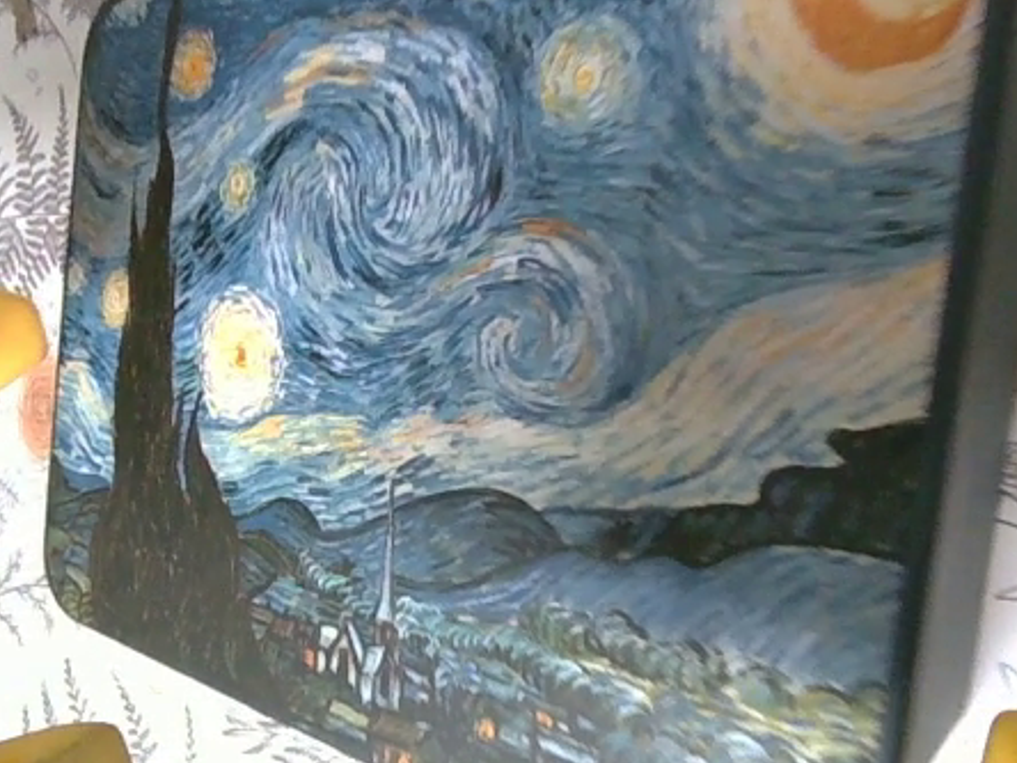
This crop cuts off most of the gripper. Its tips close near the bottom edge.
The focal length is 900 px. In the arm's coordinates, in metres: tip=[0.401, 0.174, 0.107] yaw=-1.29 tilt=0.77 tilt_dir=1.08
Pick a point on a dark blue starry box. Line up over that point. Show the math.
Dark blue starry box: pixel (553, 253)
Where the gripper would land: (648, 717)
Offset right in the picture ~ -0.011 m
Offset up in the picture ~ 0.058 m
Picture right, in the arm's axes = (cos(yaw), sin(yaw)) = (cos(-1.29), sin(-1.29)) = (0.277, -0.961)
Picture up, in the arm's axes = (-sin(yaw), cos(yaw)) = (0.961, 0.277)
Move = offset right * picture right + offset up * picture up = -0.011 * (0.277, -0.961) + 0.058 * (0.961, 0.277) = (0.053, 0.027) m
Goal = tip + move = (0.401, 0.174) + (0.053, 0.027) = (0.454, 0.201) m
Length of the move = sqrt(0.053**2 + 0.027**2) = 0.059 m
Already lined up (within 0.02 m)? 0.059 >= 0.02, so no
